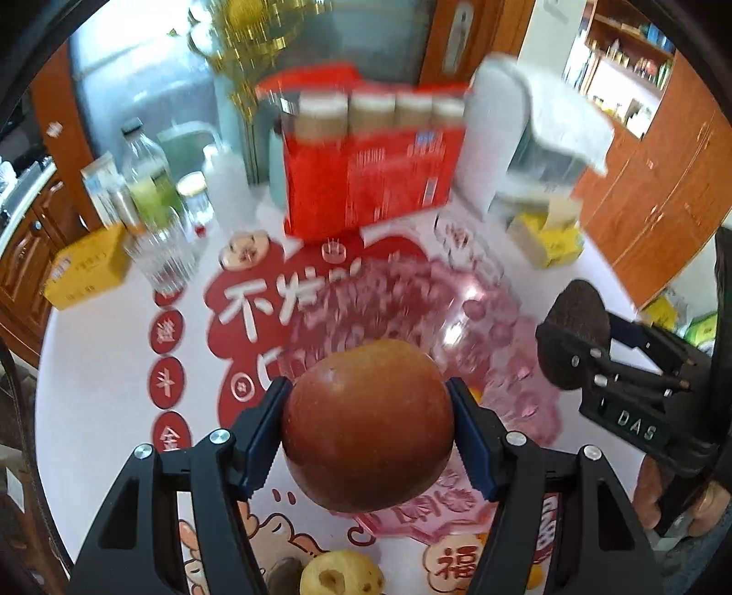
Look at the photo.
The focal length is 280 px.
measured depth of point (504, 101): 0.284 m.
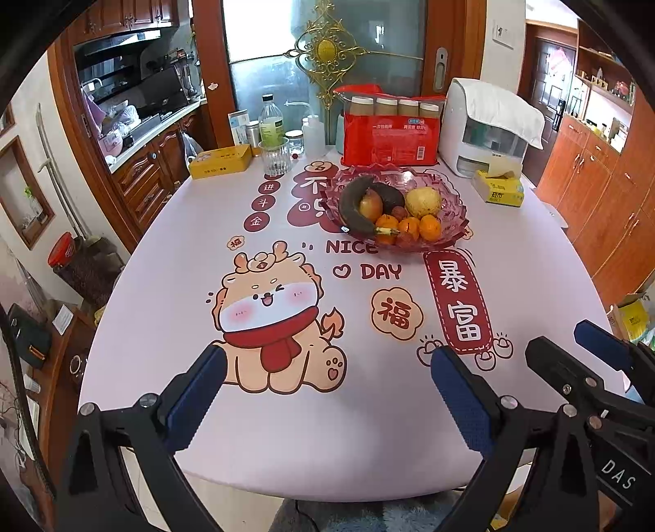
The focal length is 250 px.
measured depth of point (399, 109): 0.532 m.
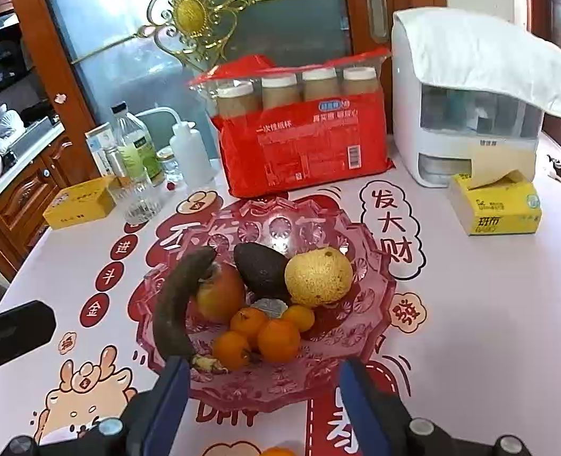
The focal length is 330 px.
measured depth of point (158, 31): 0.550 m.
